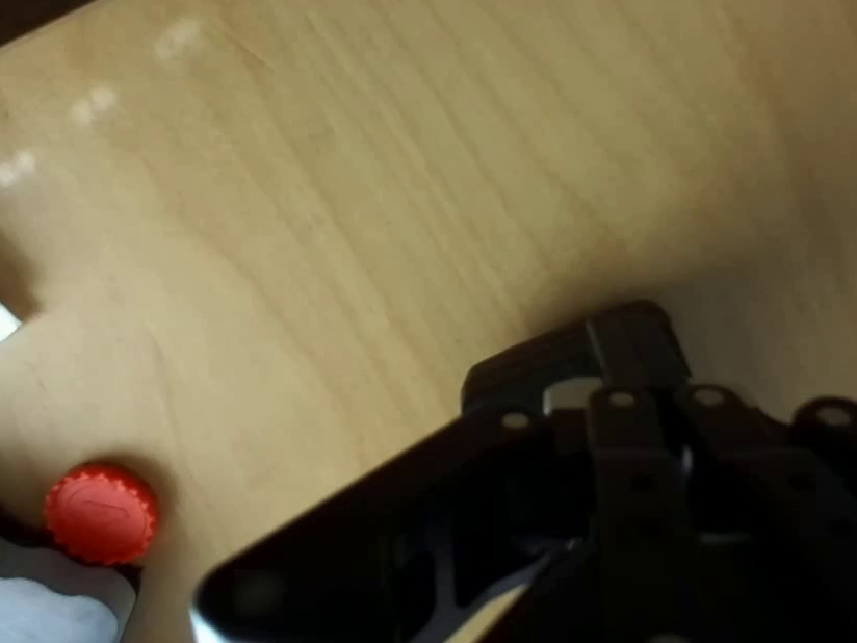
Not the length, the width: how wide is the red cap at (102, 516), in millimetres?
Around 32 mm, I'd say.

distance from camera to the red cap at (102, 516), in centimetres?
Roughly 21.9 cm.

